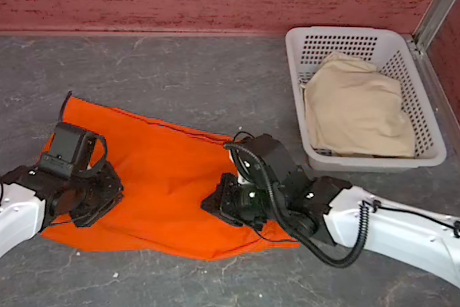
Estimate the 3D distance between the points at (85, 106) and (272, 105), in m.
0.419
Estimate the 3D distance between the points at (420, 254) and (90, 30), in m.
0.944
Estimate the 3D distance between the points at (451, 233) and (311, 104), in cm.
55.2
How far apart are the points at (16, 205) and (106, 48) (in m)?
0.672
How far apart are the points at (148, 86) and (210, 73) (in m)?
0.152
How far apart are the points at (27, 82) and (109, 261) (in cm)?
47.0
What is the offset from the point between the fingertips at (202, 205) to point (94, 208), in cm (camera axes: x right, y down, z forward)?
-17.8, -1.7, -8.6
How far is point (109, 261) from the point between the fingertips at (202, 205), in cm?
20.0
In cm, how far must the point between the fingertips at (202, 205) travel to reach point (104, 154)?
22.1
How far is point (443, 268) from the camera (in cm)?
51.2
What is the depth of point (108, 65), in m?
1.177
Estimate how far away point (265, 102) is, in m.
1.113
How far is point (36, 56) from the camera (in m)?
1.194
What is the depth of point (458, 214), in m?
0.514
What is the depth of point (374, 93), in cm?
104.0
